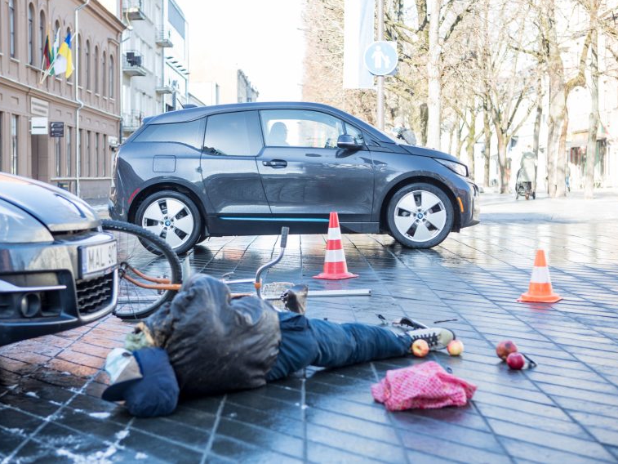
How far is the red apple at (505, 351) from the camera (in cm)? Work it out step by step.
Edge pixels: (496, 355), (514, 342)
True size ~ 11.4 cm
Apparent size = sqrt((514 - 496)**2 + (355 - 342)**2) = 22 px
Focal length ~ 870 px
Depth = focal length * true size / apparent size = 870 * 11.4 / 22 = 450.8 cm
